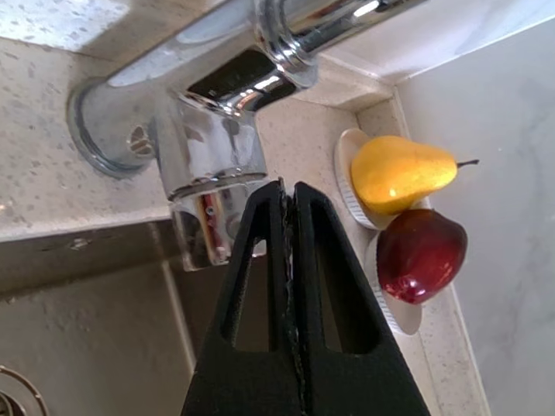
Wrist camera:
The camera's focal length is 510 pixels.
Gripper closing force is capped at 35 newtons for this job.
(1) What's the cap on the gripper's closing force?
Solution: 35 newtons
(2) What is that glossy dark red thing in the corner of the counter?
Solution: It looks like a red apple, possibly an artificial one.
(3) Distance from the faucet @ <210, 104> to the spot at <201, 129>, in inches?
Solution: approx. 0.4 inches
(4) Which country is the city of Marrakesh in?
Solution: Marrakesh is in Morocco.
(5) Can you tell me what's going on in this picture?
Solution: A black gripper is held over a kitchen sink area with shiny metal plumbing, a speckled countertop and two pieces of fruit in white dishes.
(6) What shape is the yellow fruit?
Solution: It is pear-shaped, rounded at one end and tapering towards the stem.
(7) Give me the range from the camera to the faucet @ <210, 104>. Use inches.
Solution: approx. 8.2 inches
